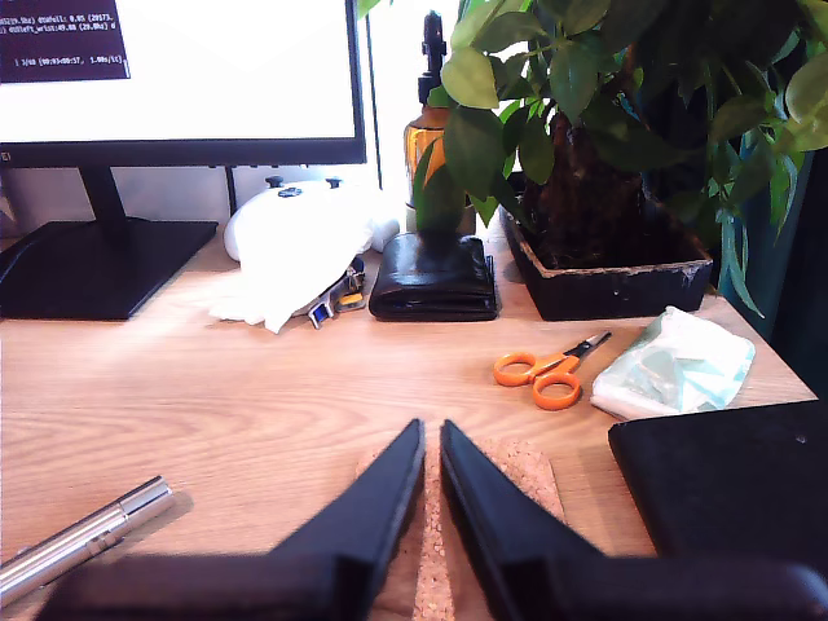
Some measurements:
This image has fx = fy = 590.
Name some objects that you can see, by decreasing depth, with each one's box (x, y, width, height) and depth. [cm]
1. amber spray bottle: [404, 10, 45, 220], 48.4 cm
2. white plastic packet: [210, 186, 163, 148], 45.6 cm
3. black leather wallet: [369, 233, 128, 88], 44.1 cm
4. computer monitor: [0, 0, 366, 320], 40.5 cm
5. potted plant: [414, 0, 414, 312], 37.3 cm
6. orange scissors: [493, 331, 118, 79], 36.8 cm
7. white plastic packet: [591, 307, 165, 113], 33.4 cm
8. black notebook: [609, 401, 219, 177], 25.4 cm
9. silver metal pen: [0, 476, 175, 132], 25.2 cm

